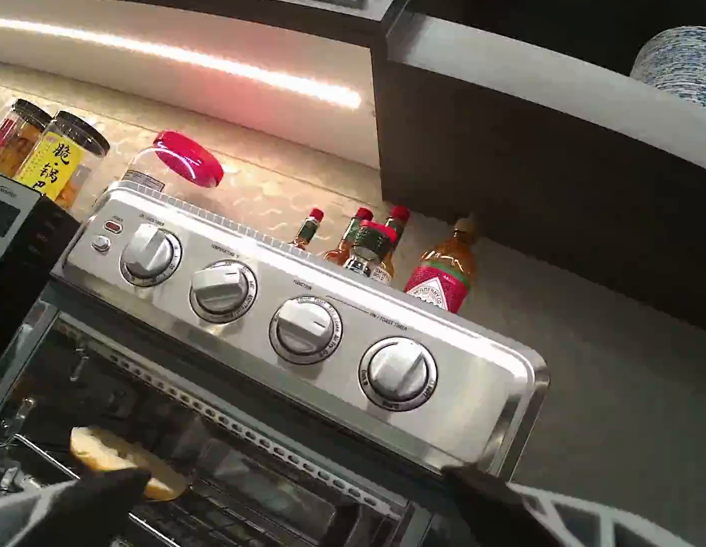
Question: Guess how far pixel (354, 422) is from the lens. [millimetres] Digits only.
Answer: 310

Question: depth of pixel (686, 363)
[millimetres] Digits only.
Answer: 680

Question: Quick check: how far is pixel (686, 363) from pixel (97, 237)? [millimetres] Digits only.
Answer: 767

